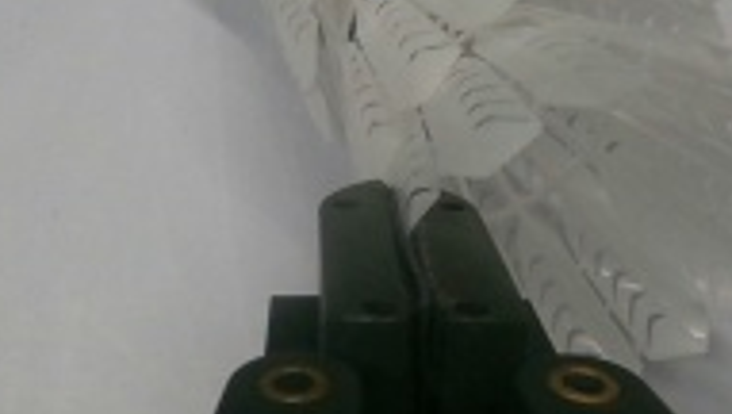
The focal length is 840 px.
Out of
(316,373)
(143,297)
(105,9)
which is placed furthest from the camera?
(105,9)

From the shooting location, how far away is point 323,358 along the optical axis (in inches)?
3.01

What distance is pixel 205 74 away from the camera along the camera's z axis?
17.3 cm

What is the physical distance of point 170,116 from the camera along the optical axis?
0.555ft

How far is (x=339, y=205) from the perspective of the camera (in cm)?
10.3

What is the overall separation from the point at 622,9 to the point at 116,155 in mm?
99

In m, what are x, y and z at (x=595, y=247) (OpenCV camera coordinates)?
(0.032, 0.006, 0.118)

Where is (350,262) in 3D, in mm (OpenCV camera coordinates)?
(-2, 6, 88)

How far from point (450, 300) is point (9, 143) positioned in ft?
0.42

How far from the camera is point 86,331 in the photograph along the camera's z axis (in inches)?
5.95

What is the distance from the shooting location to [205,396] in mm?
142

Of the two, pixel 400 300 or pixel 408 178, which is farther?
pixel 408 178

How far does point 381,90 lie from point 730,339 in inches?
2.43

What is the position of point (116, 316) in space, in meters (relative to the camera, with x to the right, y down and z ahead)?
(-0.046, 0.020, 0.152)

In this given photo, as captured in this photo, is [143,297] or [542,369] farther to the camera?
[143,297]

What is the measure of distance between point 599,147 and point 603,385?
0.05 meters

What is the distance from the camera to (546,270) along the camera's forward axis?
0.383ft

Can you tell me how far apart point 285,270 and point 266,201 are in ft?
0.05

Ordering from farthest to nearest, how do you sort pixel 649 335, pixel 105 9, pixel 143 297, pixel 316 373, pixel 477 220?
1. pixel 105 9
2. pixel 143 297
3. pixel 649 335
4. pixel 477 220
5. pixel 316 373

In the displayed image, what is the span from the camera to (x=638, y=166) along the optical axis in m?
0.12

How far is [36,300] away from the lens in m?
0.15

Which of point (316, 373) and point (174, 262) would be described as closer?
point (316, 373)

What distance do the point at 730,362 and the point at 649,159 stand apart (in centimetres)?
3.5
